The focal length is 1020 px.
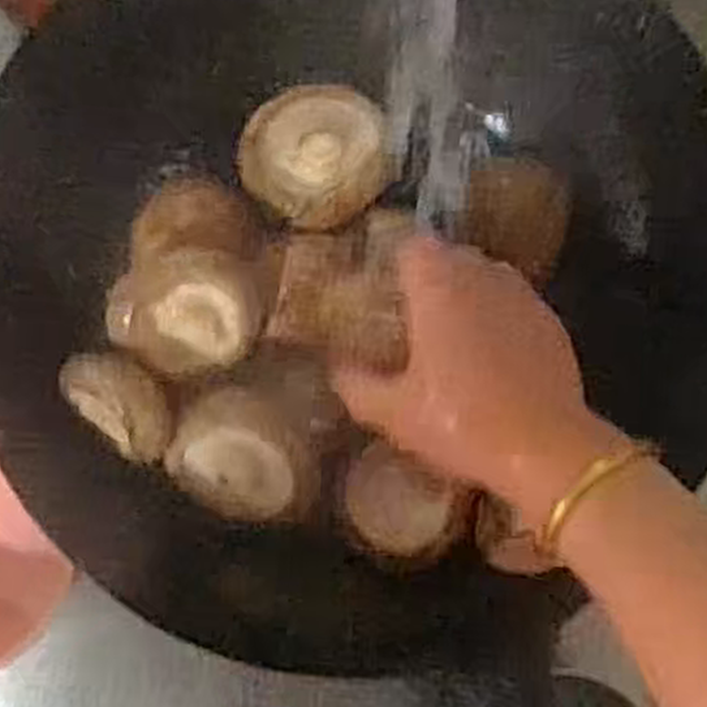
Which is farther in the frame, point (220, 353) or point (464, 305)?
point (220, 353)

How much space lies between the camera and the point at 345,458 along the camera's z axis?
0.484 meters

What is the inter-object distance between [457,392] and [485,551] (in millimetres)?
101

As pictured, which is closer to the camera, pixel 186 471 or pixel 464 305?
pixel 464 305

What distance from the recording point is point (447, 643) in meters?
0.462

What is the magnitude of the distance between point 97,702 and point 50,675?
2.8 centimetres

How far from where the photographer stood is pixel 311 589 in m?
0.480

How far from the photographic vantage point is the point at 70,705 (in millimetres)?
522

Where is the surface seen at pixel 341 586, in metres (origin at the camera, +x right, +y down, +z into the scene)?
(-0.006, 0.109, 0.479)

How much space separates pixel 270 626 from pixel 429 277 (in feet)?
0.604

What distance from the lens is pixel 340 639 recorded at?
0.475 meters

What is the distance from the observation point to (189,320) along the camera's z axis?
1.498 feet

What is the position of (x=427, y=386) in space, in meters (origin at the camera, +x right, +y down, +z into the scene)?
(0.029, 0.013, 0.403)

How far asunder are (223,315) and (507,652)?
196mm

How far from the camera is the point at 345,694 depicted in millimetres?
533

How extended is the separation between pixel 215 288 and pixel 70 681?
22.6 cm

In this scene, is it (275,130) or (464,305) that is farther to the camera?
(275,130)

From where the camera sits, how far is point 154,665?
530mm

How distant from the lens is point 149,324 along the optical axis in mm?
451

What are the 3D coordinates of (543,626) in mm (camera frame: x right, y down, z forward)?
(82, 118, 443)

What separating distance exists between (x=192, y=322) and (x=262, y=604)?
0.452ft
